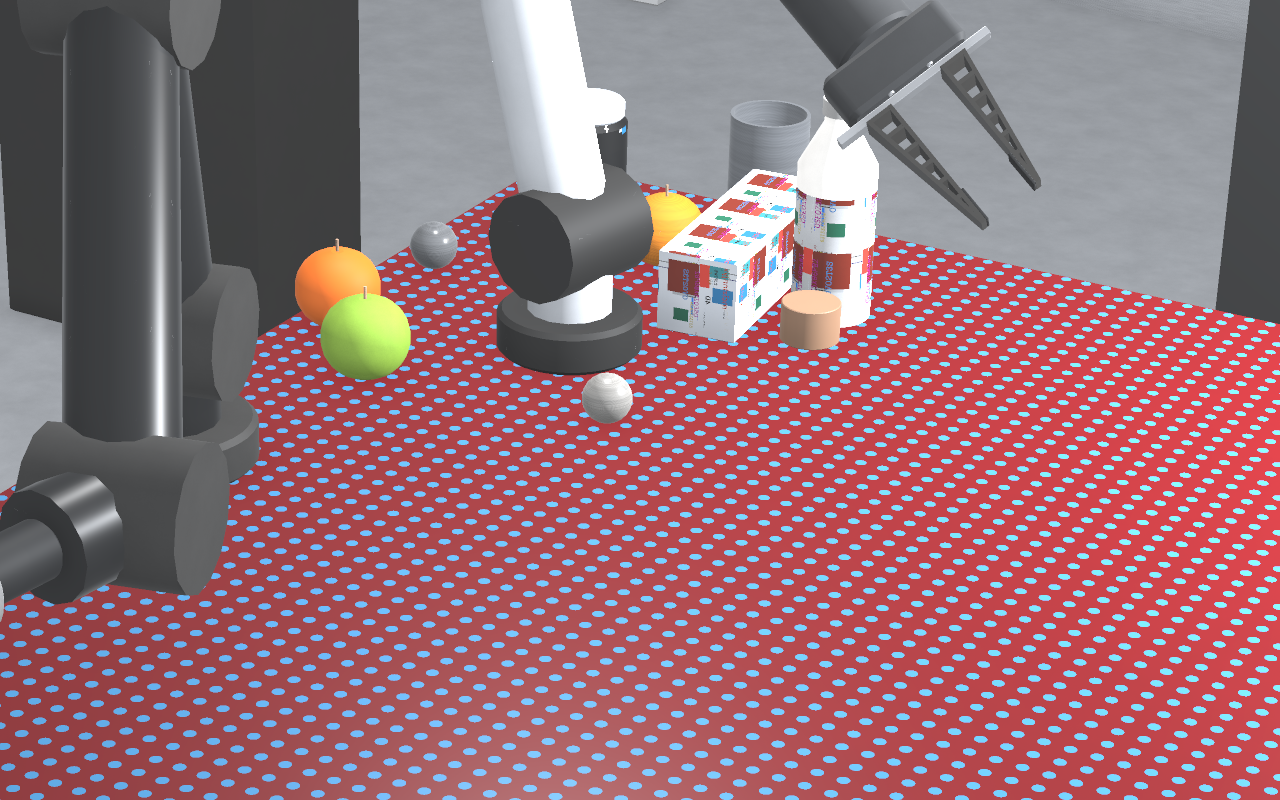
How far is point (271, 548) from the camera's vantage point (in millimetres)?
2270

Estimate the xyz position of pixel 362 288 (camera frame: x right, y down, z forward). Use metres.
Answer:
(-0.220, -0.089, 2.584)

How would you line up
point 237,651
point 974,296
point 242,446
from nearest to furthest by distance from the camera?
point 237,651, point 242,446, point 974,296

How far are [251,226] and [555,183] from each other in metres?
1.563

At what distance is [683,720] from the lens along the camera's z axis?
2073 mm

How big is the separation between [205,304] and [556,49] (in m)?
0.371

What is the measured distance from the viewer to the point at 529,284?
2.533 meters

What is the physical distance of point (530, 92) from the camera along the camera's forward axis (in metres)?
2.493

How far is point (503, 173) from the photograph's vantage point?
476.7 centimetres

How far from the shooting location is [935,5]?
7.500 ft

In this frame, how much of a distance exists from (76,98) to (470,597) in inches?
16.77

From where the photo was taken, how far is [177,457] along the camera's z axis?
6.618 ft

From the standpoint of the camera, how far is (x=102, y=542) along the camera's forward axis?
1.994 metres

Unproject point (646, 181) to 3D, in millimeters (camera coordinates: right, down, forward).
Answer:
(9, -319, 4754)

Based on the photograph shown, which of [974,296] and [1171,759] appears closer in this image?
[1171,759]

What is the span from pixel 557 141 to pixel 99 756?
2.292 ft

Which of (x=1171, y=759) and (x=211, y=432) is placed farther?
(x=211, y=432)
